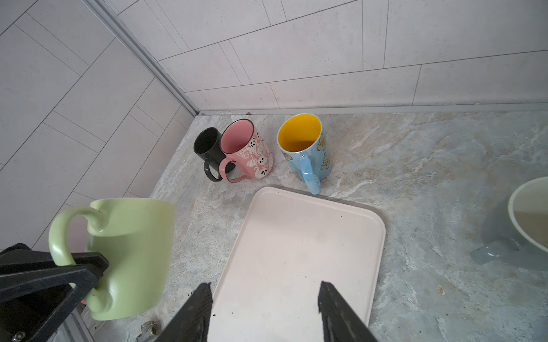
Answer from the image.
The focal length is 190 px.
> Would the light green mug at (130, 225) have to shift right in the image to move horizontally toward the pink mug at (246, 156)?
yes
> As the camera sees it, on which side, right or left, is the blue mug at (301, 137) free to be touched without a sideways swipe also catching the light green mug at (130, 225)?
right
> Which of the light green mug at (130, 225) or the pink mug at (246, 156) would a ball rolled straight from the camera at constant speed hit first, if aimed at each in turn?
the light green mug
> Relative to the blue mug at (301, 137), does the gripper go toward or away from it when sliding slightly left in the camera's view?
away from
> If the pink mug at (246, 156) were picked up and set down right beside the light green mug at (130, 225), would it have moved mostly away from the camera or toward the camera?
toward the camera
